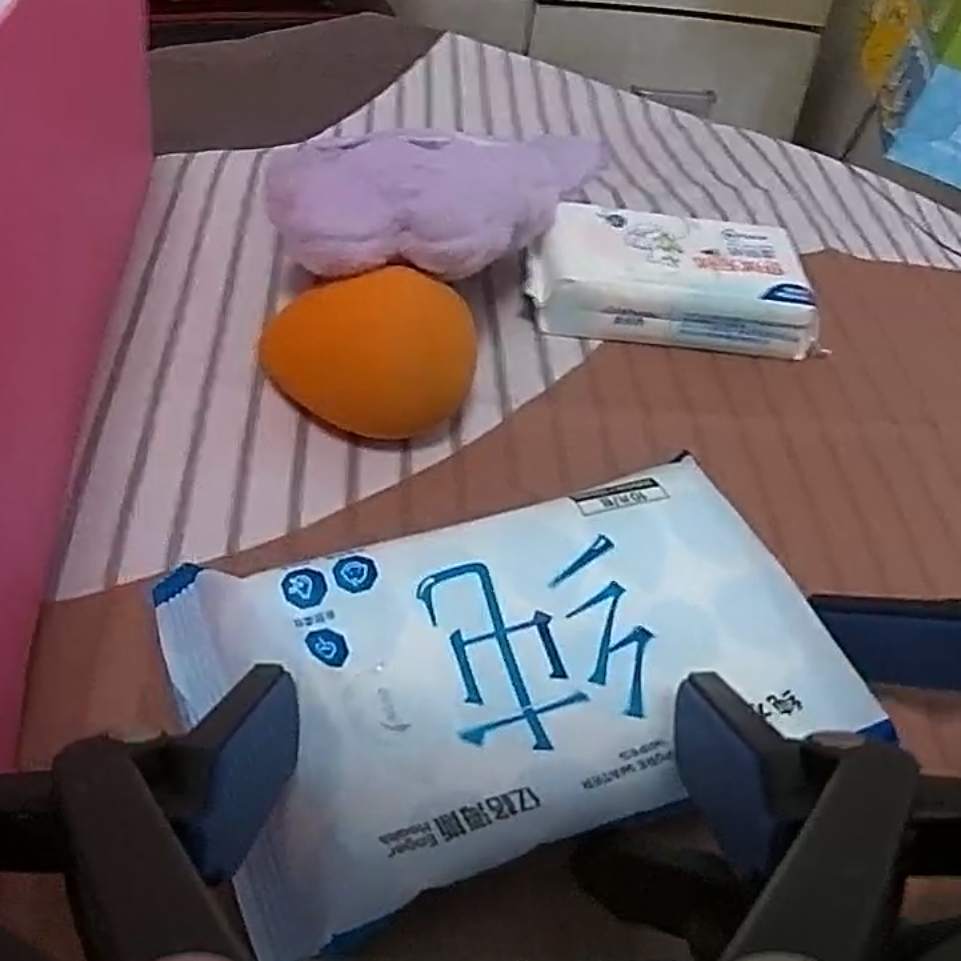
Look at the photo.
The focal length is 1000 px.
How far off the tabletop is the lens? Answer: The camera is at 16.1 centimeters.
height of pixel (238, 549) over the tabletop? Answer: Its height is 0.0 centimeters.
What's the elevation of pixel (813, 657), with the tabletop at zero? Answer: Its height is 2.1 centimeters.
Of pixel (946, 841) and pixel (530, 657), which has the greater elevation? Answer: Pixel (946, 841) is higher.
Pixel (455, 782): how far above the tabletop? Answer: Its height is 2.0 centimeters.
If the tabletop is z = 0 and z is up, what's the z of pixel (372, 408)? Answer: It's 1.5 centimeters up.
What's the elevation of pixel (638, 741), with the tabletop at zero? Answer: Its height is 2.1 centimeters.
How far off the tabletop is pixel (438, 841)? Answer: It's 1.6 centimeters up.
